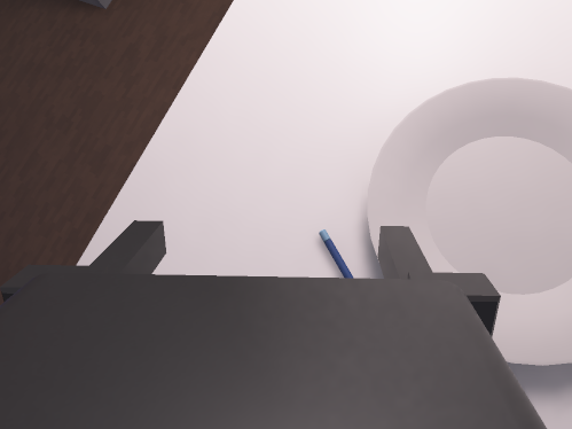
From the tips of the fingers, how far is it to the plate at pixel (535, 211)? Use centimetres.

30.9 centimeters

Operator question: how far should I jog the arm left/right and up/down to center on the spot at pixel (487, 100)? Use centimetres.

right 18.4 centimeters, then up 1.3 centimeters

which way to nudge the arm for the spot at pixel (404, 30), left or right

right

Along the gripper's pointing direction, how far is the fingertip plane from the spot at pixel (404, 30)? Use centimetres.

35.1 centimeters

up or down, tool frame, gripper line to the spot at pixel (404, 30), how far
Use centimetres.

up 7.8 centimeters

